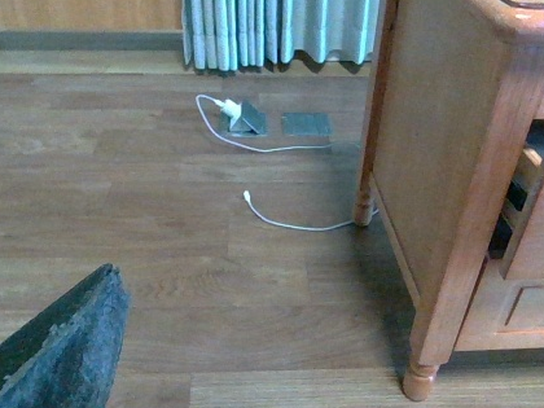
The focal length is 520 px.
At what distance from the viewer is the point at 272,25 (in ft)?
4.909

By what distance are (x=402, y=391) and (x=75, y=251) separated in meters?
0.584

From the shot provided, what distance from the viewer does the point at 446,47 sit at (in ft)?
1.651

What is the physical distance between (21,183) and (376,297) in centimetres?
74.8

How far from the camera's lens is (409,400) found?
682mm

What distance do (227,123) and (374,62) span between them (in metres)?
0.594

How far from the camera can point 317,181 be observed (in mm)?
1103

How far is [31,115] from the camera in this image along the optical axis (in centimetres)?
130.4

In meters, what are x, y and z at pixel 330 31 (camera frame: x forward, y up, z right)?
(1.556, 0.527, 0.181)

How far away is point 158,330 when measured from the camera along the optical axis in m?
0.776

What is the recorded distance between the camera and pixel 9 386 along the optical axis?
6.9 centimetres

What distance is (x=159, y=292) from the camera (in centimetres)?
83.9

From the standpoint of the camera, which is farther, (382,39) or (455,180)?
(382,39)

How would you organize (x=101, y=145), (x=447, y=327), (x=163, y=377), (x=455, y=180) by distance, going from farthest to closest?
(x=101, y=145) > (x=163, y=377) > (x=447, y=327) > (x=455, y=180)

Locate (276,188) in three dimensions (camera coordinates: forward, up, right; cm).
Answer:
(107.7, 3.3, 1.0)

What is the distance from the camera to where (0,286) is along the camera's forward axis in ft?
2.764

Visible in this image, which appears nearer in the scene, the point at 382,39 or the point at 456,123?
the point at 456,123

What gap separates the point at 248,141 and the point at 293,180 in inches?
7.48

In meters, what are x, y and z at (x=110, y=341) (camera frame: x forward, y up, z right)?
(0.098, -0.026, -0.030)

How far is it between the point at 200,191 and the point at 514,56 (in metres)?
0.763

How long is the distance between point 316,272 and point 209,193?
30.3 cm

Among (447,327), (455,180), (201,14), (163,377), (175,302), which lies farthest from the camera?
(201,14)

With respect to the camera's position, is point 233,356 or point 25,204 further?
point 25,204
